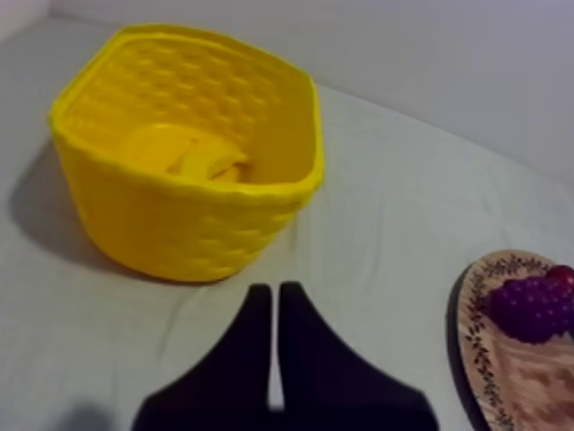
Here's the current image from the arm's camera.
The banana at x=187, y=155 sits 431 millimeters from the camera.
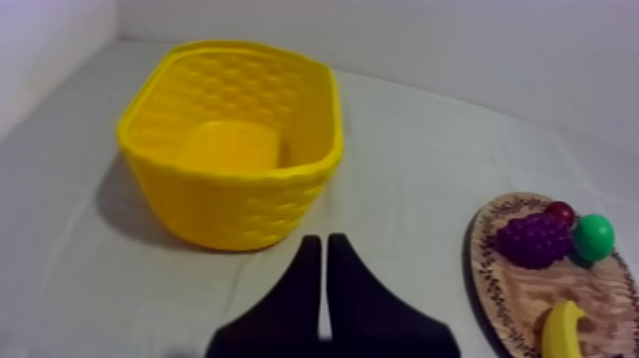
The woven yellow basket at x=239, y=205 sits 284 millimeters from the camera.
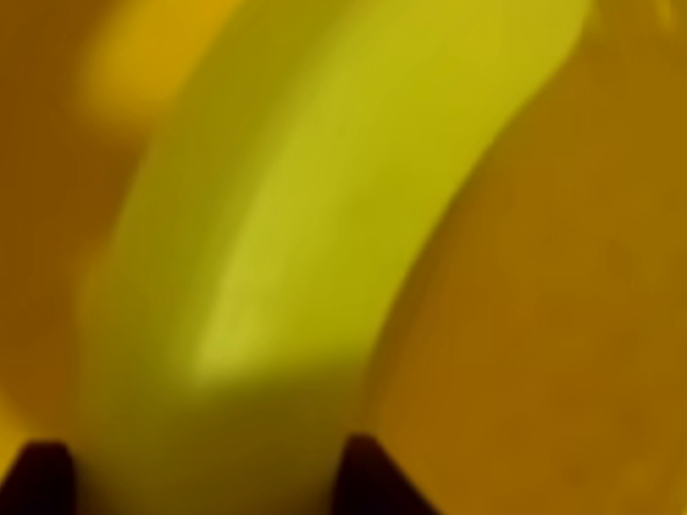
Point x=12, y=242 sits 250 millimeters from the camera.
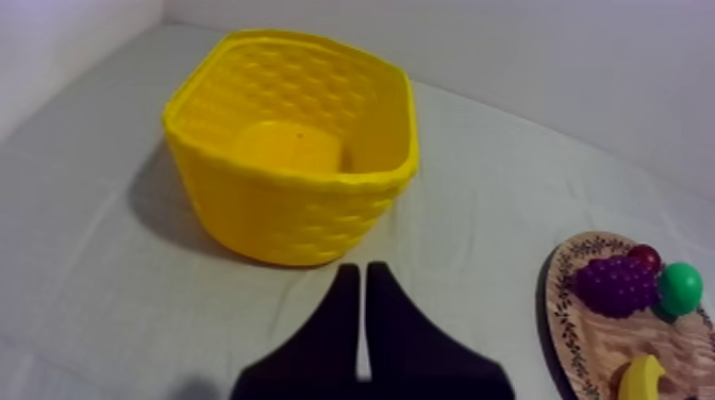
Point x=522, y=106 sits 665 millimeters from the camera.
